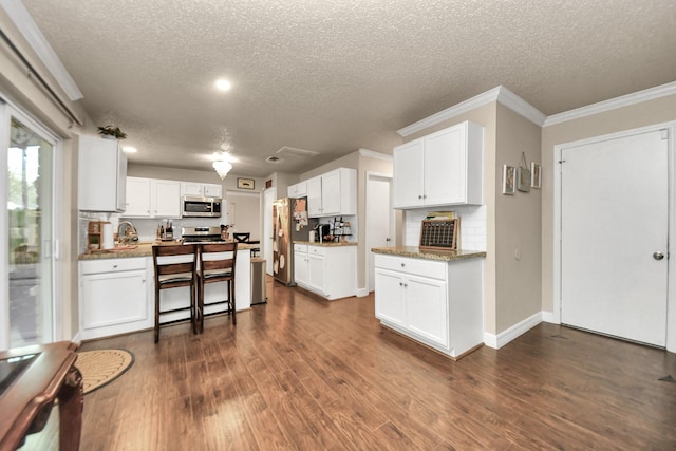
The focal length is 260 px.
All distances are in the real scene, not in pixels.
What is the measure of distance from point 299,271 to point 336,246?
1.16 metres

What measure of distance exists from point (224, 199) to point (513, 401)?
6.28 meters

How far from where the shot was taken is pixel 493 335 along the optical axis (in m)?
2.60

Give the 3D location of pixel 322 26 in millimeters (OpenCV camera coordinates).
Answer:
(-104, -1345, 1780)

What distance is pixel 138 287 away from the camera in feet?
9.84

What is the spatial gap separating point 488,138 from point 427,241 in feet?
4.18

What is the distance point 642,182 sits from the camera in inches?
104

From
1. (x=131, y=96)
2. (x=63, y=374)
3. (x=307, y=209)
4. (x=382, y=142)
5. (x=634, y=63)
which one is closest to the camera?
(x=63, y=374)

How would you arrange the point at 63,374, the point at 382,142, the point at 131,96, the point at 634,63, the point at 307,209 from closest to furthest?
1. the point at 63,374
2. the point at 634,63
3. the point at 131,96
4. the point at 382,142
5. the point at 307,209

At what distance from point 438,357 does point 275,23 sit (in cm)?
297

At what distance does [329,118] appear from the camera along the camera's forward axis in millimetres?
3275

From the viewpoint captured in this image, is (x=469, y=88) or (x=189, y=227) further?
(x=189, y=227)

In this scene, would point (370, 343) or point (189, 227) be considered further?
point (189, 227)

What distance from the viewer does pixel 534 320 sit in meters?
3.13

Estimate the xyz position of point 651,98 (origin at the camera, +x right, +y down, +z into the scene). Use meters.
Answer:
(3.09, -1.25, 2.59)

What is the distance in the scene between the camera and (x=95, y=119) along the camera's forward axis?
128 inches

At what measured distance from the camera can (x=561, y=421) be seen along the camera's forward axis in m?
1.61

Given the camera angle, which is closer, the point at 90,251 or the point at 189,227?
the point at 90,251

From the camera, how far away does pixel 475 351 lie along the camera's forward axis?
8.35 ft

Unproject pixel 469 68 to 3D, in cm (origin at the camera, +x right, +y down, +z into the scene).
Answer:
(113, -135, 225)

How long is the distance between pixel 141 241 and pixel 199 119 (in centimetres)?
347

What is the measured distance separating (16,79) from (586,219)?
5.06 meters

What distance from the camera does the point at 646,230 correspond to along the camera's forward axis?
2.63m
